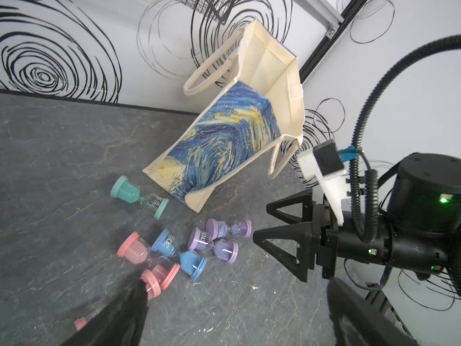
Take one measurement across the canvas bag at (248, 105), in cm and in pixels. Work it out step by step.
Actual span ≈ 43.9 cm
Edges: (175, 197), (291, 53)
Span in the image = √((291 - 175)² + (197 - 53)²) = 185 px
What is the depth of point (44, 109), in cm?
40.8
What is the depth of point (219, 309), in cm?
36.9
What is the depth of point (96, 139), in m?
0.431
